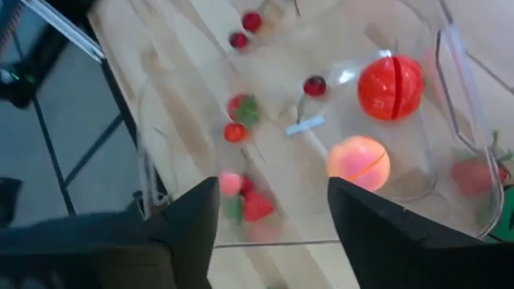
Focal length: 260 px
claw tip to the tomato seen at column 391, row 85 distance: 0.148 m
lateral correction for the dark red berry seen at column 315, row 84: Right
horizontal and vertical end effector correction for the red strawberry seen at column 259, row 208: 0.007 m to the left; 0.106 m down
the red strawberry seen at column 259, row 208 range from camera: 0.278 m
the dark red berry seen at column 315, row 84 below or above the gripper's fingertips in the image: Above
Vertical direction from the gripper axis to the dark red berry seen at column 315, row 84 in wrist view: Up
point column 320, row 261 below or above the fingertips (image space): Below
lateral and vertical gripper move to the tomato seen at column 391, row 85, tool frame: 0.095 m to the right; 0.026 m up
